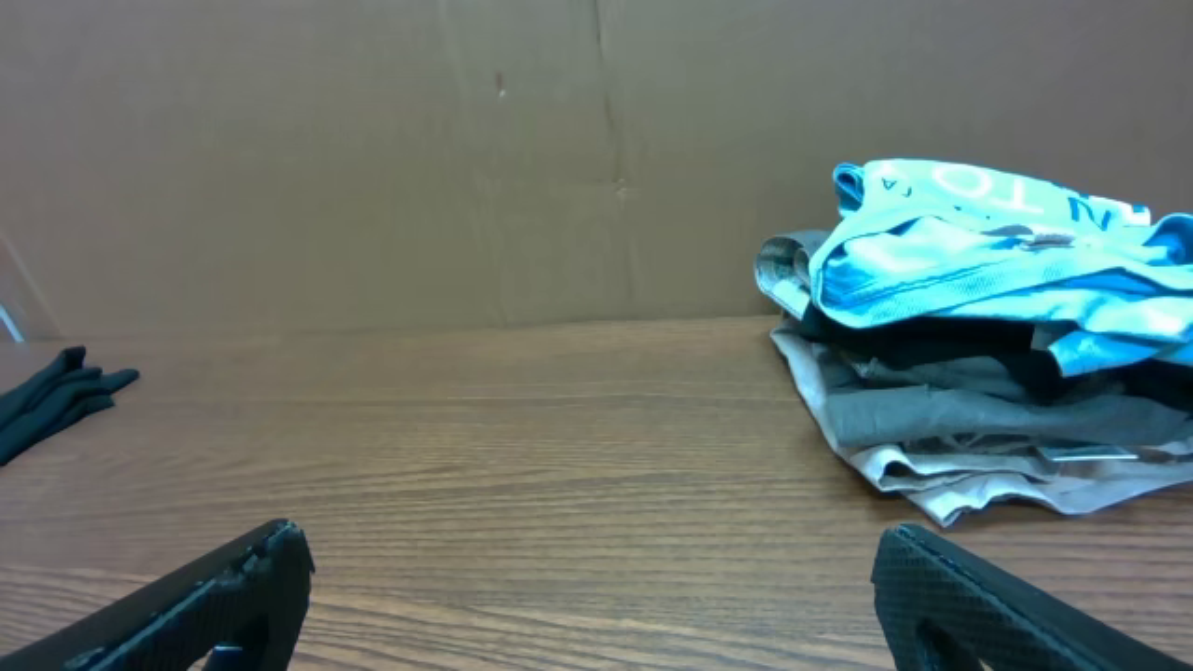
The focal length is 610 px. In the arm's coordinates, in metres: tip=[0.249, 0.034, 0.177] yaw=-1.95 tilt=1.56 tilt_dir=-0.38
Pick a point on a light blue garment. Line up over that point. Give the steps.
Light blue garment: at (962, 241)
Where the gripper would land: below the image
Gap right in the image ~ 0.196 m
Gap up in the image ~ 0.244 m
Image right, in the arm's axes = (cos(yaw), sin(yaw)) = (cos(-1.95), sin(-1.95)) = (-0.370, -0.929)
Image up, in the arm's axes = (-sin(yaw), cos(yaw)) = (0.929, -0.370)
Move = gap right * image right + gap up * image up = 0.196 * (-0.370, -0.929) + 0.244 * (0.929, -0.370) = (0.154, -0.272) m
New position = tip + move = (0.249, 0.034) + (0.154, -0.272) = (0.403, -0.238) m
Length of the move = sqrt(0.154**2 + (-0.272)**2) = 0.313 m
Already lined up (within 0.02 m)? 0.313 >= 0.02, so no
